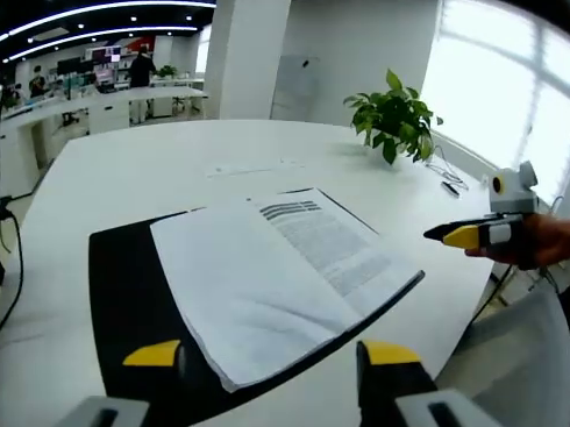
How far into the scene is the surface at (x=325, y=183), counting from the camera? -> approximately 0.628 m
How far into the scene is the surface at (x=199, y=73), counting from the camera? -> approximately 5.465 m
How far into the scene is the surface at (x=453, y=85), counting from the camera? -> approximately 1.781 m
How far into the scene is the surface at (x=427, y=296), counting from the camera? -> approximately 0.339 m
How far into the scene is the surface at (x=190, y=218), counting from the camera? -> approximately 0.394 m
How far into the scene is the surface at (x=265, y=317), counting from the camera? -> approximately 0.259 m
